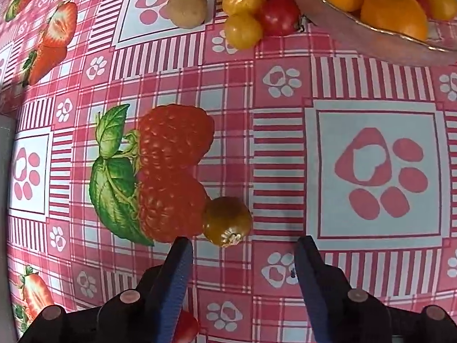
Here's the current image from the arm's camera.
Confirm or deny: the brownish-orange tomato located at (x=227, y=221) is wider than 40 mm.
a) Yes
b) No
b) No
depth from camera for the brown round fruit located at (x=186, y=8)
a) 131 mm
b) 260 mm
a) 131 mm
